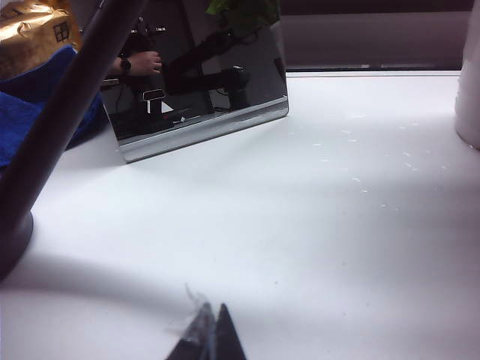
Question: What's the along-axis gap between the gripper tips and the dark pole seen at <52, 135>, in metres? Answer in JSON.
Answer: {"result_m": 0.133}

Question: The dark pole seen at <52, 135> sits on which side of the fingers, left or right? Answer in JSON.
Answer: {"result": "left"}

